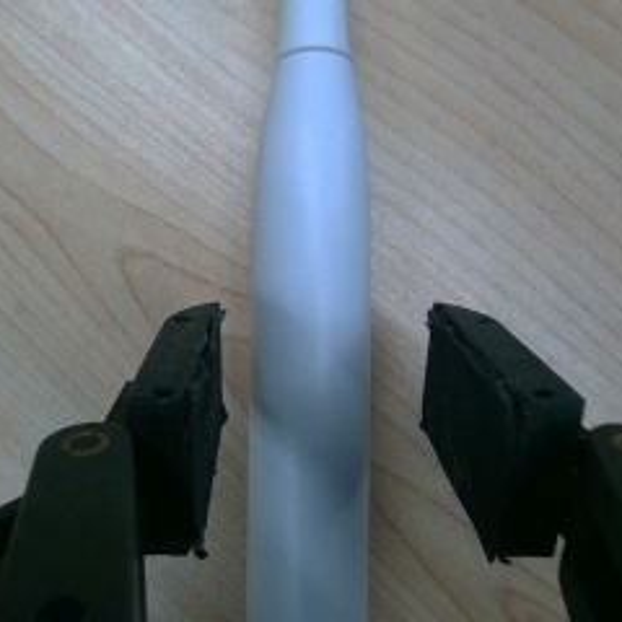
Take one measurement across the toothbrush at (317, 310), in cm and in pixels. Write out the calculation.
Actual size: about 2.3 cm
Opposite edges: (254, 310), (368, 311)
Size in the image = sqrt((368 - 254)^2 + (311 - 310)^2) = 114 px
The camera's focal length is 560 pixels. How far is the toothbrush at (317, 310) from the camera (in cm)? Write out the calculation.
Depth = focal length * actual size / size in the image = 560 * 2.3 / 114 = 11.3 cm
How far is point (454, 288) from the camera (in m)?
0.13
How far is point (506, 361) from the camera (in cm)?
7.8
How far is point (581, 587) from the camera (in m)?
0.07
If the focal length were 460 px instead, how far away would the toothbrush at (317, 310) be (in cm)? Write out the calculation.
Depth = focal length * actual size / size in the image = 460 * 2.3 / 114 = 9.3 cm
